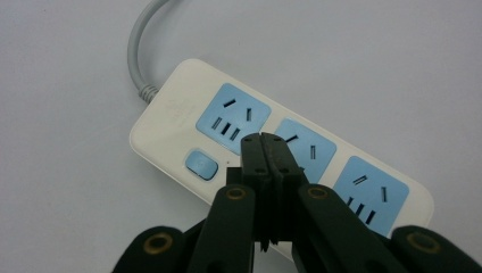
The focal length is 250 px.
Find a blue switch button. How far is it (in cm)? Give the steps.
Position in the image: (201, 165)
Edge pixels: (188, 155), (214, 174)
Apparent size = √((214 − 188)² + (174 − 155)²) = 32 px
Actual size ≈ 1.8 cm
Distance = focal length × actual size / apparent size = 250 × 1.8 / 32 = 14.1 cm
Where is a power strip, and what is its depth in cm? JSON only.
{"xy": [205, 110], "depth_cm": 14.8}
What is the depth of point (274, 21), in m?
0.194
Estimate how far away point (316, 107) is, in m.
0.174
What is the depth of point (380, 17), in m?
0.187
